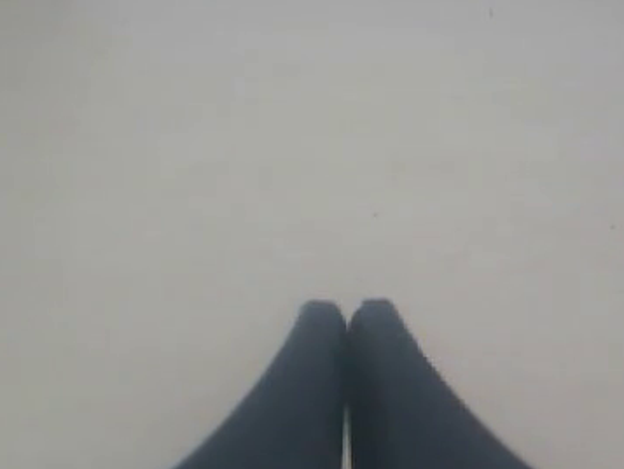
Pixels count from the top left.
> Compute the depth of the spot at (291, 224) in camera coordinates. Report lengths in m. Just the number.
0.418
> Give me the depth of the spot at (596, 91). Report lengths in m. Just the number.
0.524
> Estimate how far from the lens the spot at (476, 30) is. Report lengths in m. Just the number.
0.587
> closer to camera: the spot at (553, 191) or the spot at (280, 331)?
spot at (280, 331)
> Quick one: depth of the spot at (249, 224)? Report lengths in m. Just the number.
0.417
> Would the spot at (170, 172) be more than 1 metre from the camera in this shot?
no
